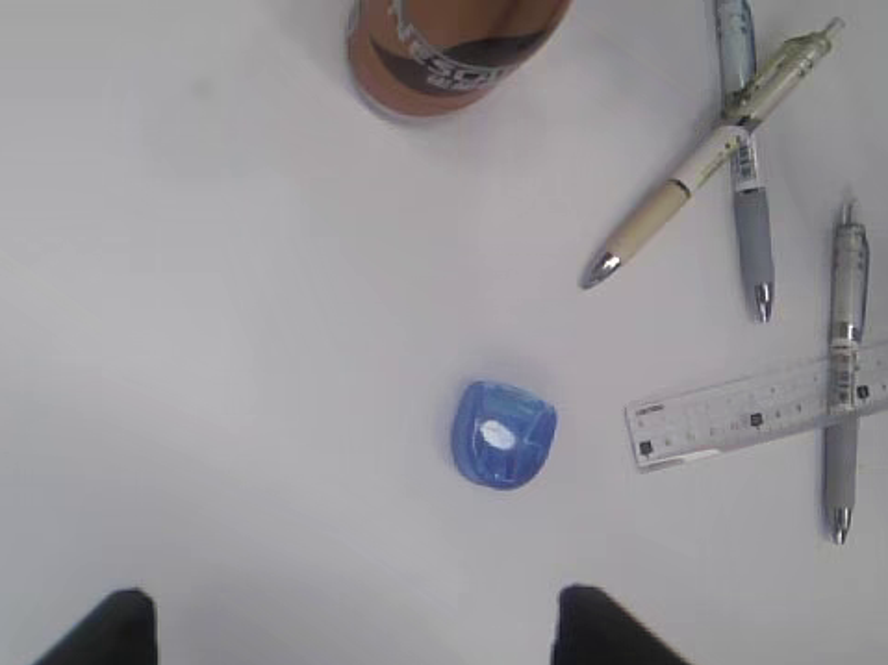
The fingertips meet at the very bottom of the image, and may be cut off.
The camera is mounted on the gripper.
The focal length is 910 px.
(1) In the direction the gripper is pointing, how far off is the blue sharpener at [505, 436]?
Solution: roughly 22.3 centimeters
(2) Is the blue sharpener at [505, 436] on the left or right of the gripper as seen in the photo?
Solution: right
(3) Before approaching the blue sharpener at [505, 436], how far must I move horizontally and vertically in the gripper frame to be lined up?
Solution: 6.0 centimeters to the right and 6.1 centimeters down
